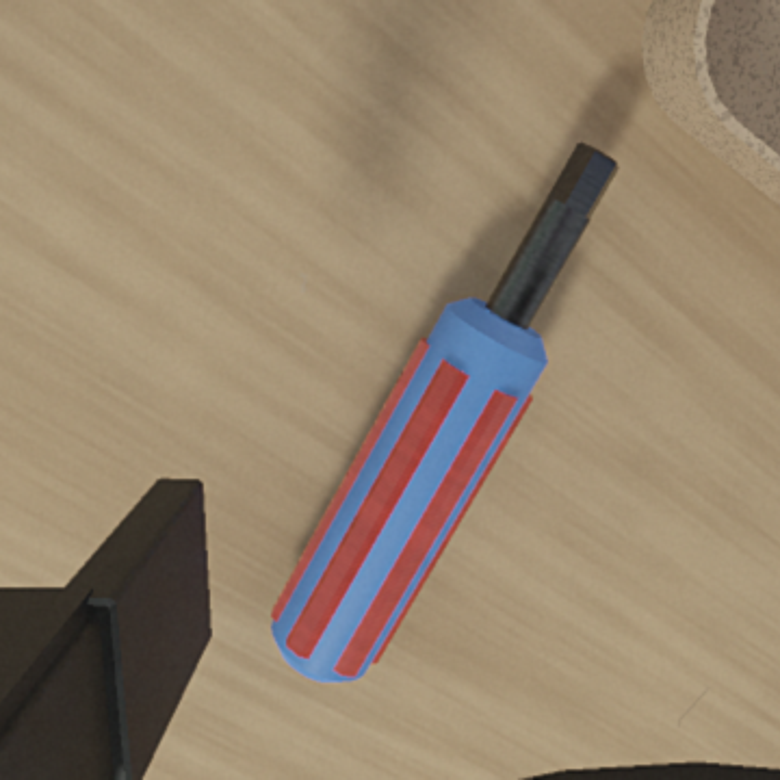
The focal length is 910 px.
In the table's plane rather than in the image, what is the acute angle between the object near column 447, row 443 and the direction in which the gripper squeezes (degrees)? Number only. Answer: 62
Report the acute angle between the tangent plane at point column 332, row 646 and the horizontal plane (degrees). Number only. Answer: 7
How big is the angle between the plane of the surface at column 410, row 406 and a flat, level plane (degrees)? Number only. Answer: 68
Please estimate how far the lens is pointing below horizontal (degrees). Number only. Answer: 70
